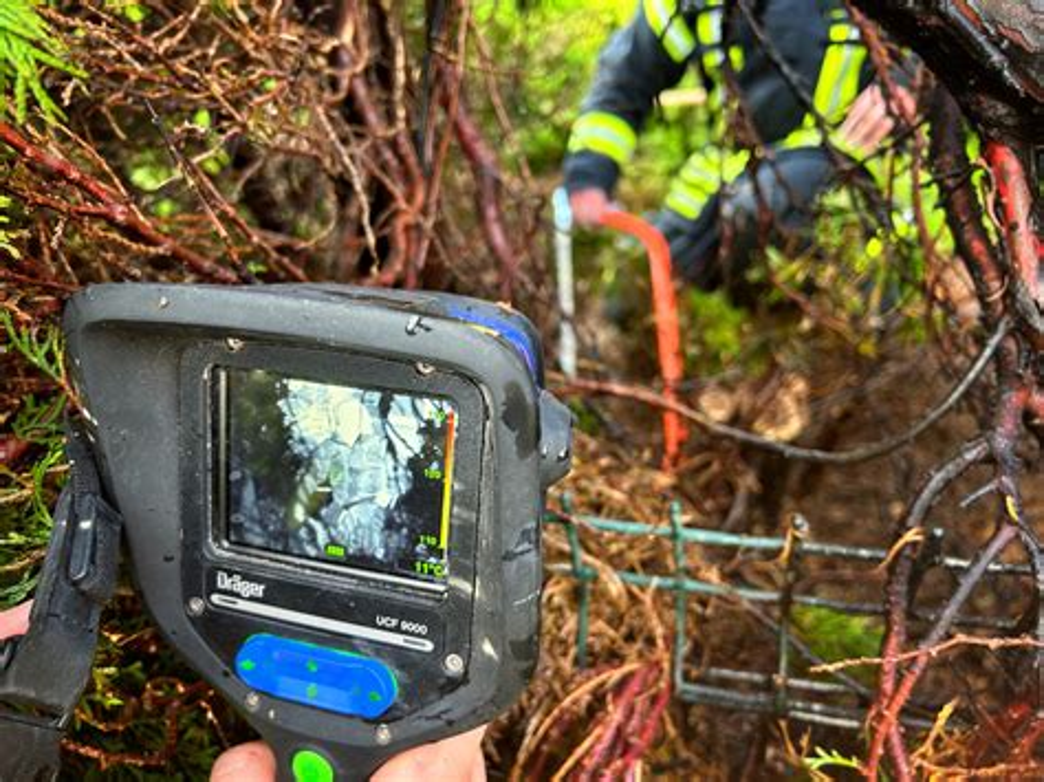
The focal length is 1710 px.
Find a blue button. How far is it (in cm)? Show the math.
Pixel: (316, 675)
Edge pixels: (236, 655), (395, 694)
Size in pixels = √((395 - 236)² + (694 - 655)²) = 164 px
Actual size ≈ 5.2 cm
Depth = focal length · actual size / size in pixels = 1710 · 5.2 / 164 = 54.2 cm
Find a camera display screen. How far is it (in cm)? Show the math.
Pixel: (338, 472)
Edge pixels: (223, 426), (448, 516)
Size in pixels = √((448 - 223)² + (516 - 426)²) = 242 px
Actual size ≈ 7.6 cm
Depth = focal length · actual size / size in pixels = 1710 · 7.6 / 242 = 53.7 cm
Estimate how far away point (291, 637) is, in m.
0.546
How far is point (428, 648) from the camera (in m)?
0.535
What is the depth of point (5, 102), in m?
0.561
